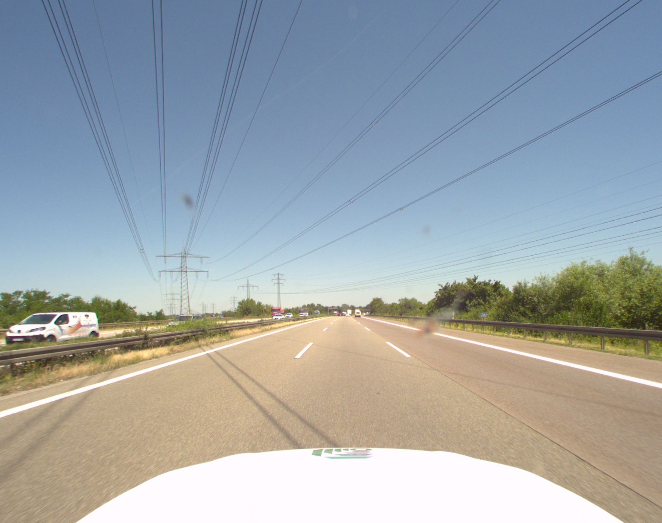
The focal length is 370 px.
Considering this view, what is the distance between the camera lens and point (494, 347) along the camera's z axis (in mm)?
14855

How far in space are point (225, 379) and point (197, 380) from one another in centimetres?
64

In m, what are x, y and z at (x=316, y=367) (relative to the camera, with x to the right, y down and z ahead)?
(-0.40, 2.93, 9.97)

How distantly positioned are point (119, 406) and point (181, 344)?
11458mm

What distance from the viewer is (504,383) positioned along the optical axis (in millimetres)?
7404

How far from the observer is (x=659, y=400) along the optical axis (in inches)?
224

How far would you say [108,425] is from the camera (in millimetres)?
4939

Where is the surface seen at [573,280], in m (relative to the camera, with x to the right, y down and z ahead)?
(14.65, 1.18, 22.07)

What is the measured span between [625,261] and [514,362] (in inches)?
808

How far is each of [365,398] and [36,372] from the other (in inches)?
324

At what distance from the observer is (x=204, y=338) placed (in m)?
20.4

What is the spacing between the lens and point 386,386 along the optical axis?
7.33 meters

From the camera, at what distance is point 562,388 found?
6662 millimetres

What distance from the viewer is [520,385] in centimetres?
702

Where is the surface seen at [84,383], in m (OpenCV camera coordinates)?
(-5.78, 2.82, 8.43)

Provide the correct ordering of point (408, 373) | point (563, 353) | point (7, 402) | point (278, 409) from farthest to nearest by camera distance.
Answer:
1. point (563, 353)
2. point (408, 373)
3. point (7, 402)
4. point (278, 409)

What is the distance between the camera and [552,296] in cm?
2397

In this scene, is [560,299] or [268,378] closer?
[268,378]

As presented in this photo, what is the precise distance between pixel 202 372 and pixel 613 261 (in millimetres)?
28448

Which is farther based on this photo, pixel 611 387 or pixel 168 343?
pixel 168 343

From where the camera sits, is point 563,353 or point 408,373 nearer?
point 408,373

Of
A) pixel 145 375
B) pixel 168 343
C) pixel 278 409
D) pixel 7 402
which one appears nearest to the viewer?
pixel 278 409

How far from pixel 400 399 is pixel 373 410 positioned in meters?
0.89
